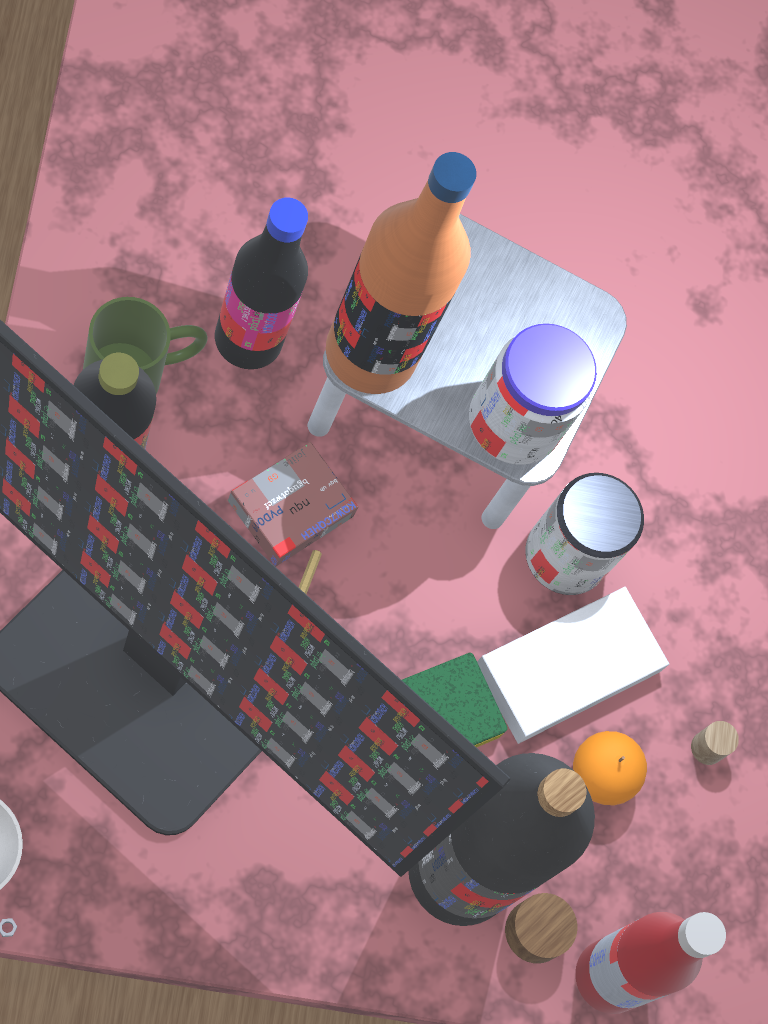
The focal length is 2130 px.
[request] Give the depth of the cylinder @ column 541, row 928 relative to the camera.
A. 0.40 metres
B. 0.65 metres
C. 1.69 metres
D. 1.05 metres
[reply] C.
[request] Looking at this photo, what's the depth of the bottle @ column 403, row 282?
A. 1.53 metres
B. 0.87 metres
[reply] A.
[request] Point column 711, row 857 — depth?
A. 1.05 metres
B. 1.77 metres
[reply] B.
[request] Depth to point column 603, row 474, please.
A. 0.61 metres
B. 1.03 metres
C. 1.75 metres
D. 2.97 metres
[reply] C.
[request] What's the depth to point column 618, row 528?
A. 1.73 metres
B. 2.75 metres
C. 4.37 metres
D. 6.93 metres
[reply] A.
[request] What's the extra depth of point column 7, row 99 beyond point column 259, row 538?
A. 0.86 metres
B. 0.47 metres
[reply] A.
[request] What depth does the camera see point column 65, row 600 at?
A. 0.41 metres
B. 0.84 metres
C. 1.73 metres
[reply] C.
[request] What's the depth of point column 651, row 790 in this frame?
A. 0.85 metres
B. 1.78 metres
C. 3.73 metres
[reply] B.
